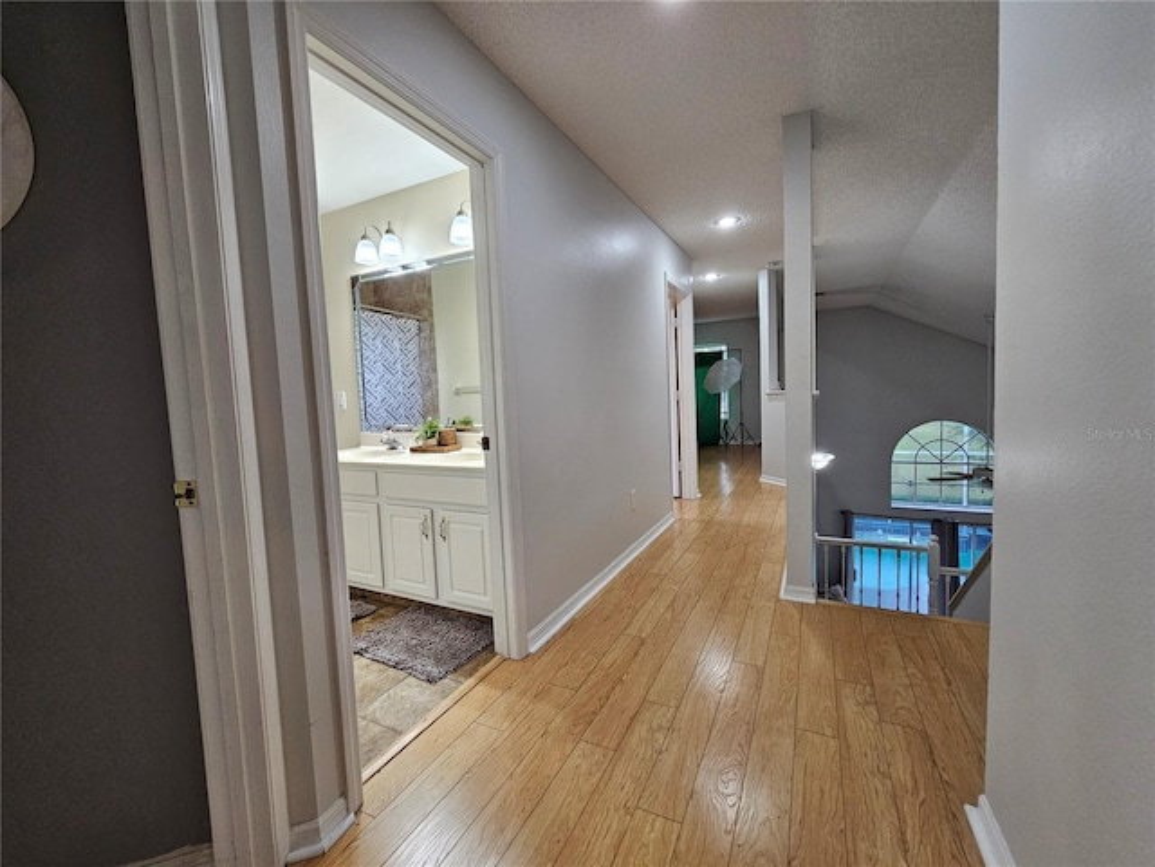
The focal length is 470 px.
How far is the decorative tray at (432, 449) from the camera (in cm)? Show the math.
Edges: (408, 448), (462, 448)
True size ≈ 31.0 cm
Apparent size = 462 − 408 = 54 px
Distance from the camera = focal length × true size / apparent size = 470 × 31.0 / 54 = 269.8 cm
